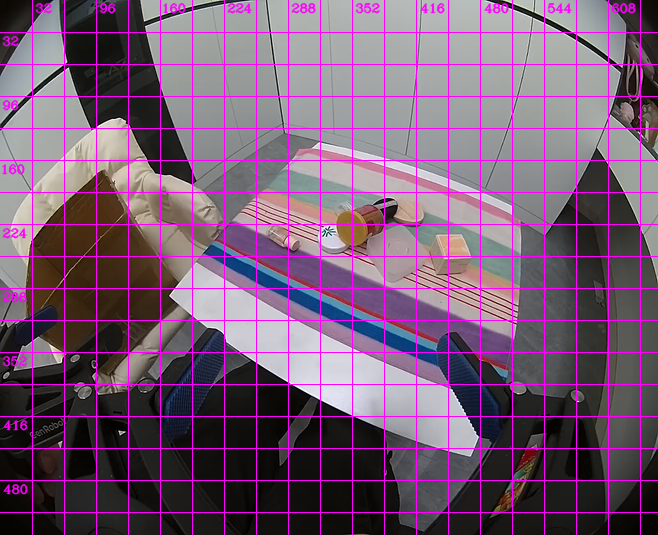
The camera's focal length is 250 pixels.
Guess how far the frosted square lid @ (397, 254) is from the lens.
39.2 centimeters

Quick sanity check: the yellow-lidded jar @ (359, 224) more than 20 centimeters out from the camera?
yes

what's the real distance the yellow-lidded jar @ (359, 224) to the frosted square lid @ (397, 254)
7.6 centimeters

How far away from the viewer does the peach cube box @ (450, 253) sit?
36.2 centimeters

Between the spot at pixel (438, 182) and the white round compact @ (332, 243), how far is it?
31.5 centimeters

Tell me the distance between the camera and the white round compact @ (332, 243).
41.9 centimeters

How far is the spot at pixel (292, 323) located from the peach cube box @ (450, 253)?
26.2 centimeters

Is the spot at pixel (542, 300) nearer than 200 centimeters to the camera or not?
yes

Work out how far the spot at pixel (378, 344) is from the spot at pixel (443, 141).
112.8 centimeters

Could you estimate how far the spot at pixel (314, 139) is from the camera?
155.0 centimeters

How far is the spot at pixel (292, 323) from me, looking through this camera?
35.8 centimeters

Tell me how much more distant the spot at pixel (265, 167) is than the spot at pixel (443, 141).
32.1 centimeters

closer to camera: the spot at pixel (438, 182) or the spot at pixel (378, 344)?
the spot at pixel (378, 344)

